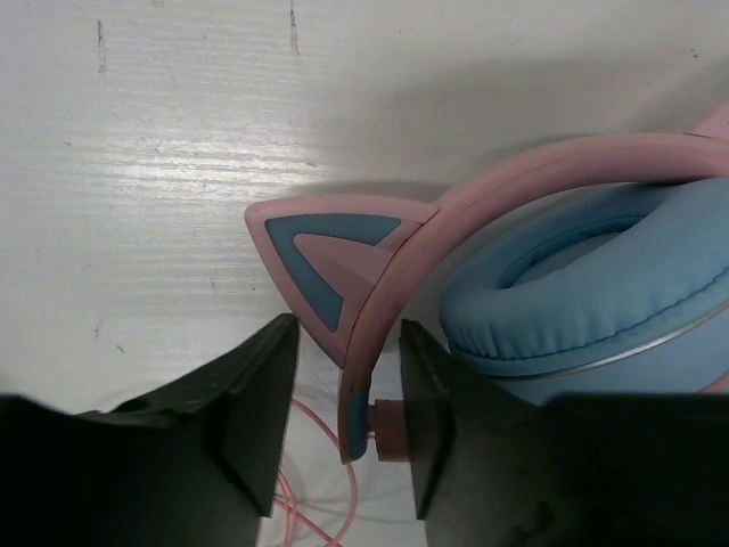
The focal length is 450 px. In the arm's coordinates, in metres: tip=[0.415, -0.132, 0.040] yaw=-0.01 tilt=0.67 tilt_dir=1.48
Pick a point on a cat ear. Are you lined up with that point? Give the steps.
Cat ear: pixel (327, 247)
Spot straight below the gripper: (346, 327)
Error right in the image ~ -0.005 m
Error up in the image ~ 0.031 m
Image right, in the arm's axes = (cos(yaw), sin(yaw)) = (cos(-0.01), sin(-0.01)) = (1.000, -0.010)
Image up, in the arm's axes = (-sin(yaw), cos(yaw)) = (0.010, 1.000)
Move = error right * image right + error up * image up = -0.005 * (1.000, -0.010) + 0.031 * (0.010, 1.000) = (-0.005, 0.031) m
New position = tip + move = (0.415, -0.132) + (-0.005, 0.031) = (0.410, -0.101) m
Distance to move = sqrt((-0.005)**2 + 0.031**2) = 0.031 m
Lined up (within 0.02 m)? 0.031 >= 0.02, so no
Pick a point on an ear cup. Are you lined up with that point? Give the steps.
Ear cup: pixel (608, 272)
Spot straight below the gripper: (346, 327)
Error right in the image ~ 0.057 m
Error up in the image ~ 0.029 m
Image right, in the arm's axes = (cos(yaw), sin(yaw)) = (cos(-0.01), sin(-0.01)) = (1.000, -0.010)
Image up, in the arm's axes = (-sin(yaw), cos(yaw)) = (0.010, 1.000)
Move = error right * image right + error up * image up = 0.057 * (1.000, -0.010) + 0.029 * (0.010, 1.000) = (0.057, 0.028) m
New position = tip + move = (0.415, -0.132) + (0.057, 0.028) = (0.472, -0.104) m
Distance to move = sqrt(0.057**2 + 0.028**2) = 0.064 m
Lined up (within 0.02 m)? 0.064 >= 0.02, so no
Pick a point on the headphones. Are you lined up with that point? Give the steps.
Headphones: pixel (600, 295)
Spot straight below the gripper: (346, 327)
Error right in the image ~ 0.054 m
Error up in the image ~ 0.025 m
Image right, in the arm's axes = (cos(yaw), sin(yaw)) = (cos(-0.01), sin(-0.01)) = (1.000, -0.010)
Image up, in the arm's axes = (-sin(yaw), cos(yaw)) = (0.010, 1.000)
Move = error right * image right + error up * image up = 0.054 * (1.000, -0.010) + 0.025 * (0.010, 1.000) = (0.054, 0.024) m
New position = tip + move = (0.415, -0.132) + (0.054, 0.024) = (0.469, -0.108) m
Distance to move = sqrt(0.054**2 + 0.024**2) = 0.059 m
Lined up (within 0.02 m)? 0.059 >= 0.02, so no
